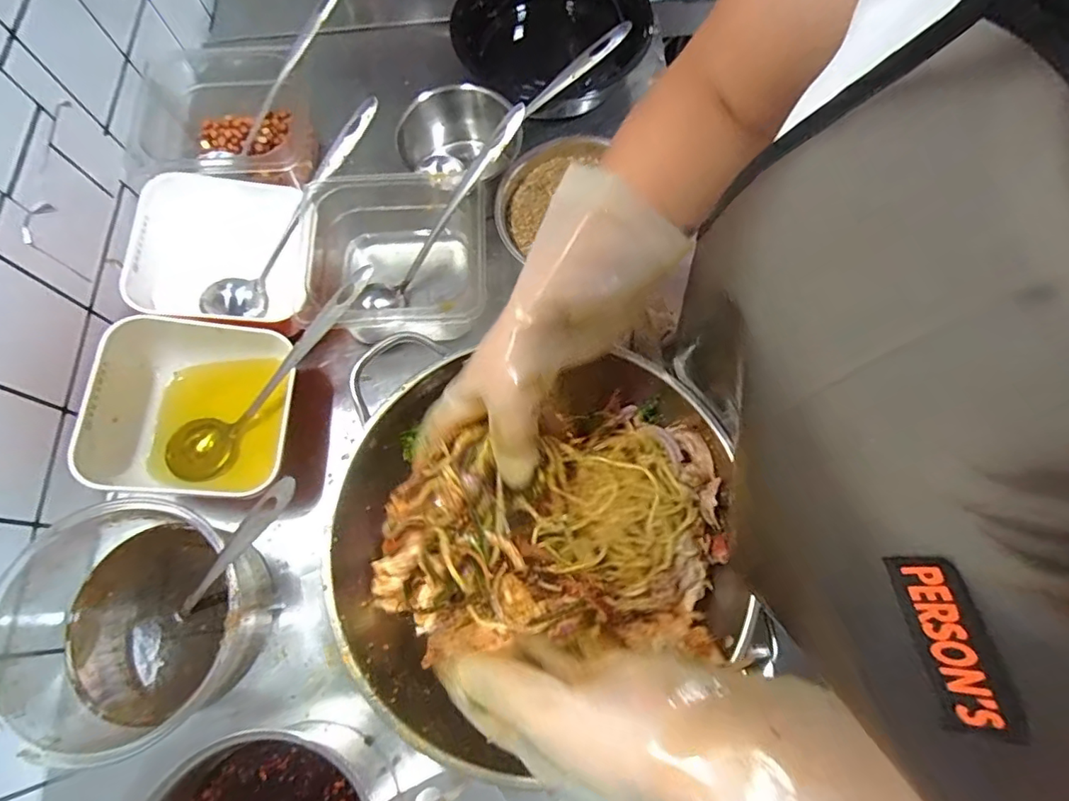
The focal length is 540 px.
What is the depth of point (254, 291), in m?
0.502
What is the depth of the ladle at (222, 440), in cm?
47.7
